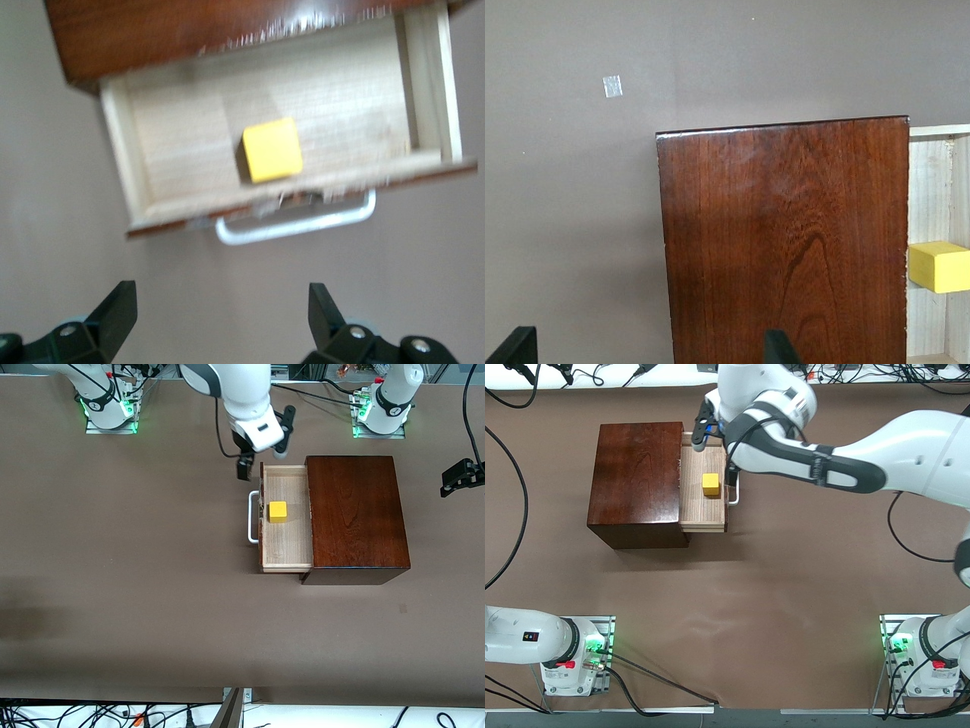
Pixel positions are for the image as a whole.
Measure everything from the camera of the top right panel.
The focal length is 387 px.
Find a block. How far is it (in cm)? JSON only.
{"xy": [940, 266], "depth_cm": 45.3}
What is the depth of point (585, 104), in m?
0.57
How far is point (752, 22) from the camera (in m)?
0.56
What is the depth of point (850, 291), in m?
0.41
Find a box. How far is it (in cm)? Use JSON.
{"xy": [782, 257], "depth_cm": 39.7}
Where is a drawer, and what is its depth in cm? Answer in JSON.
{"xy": [928, 332], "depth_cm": 52.2}
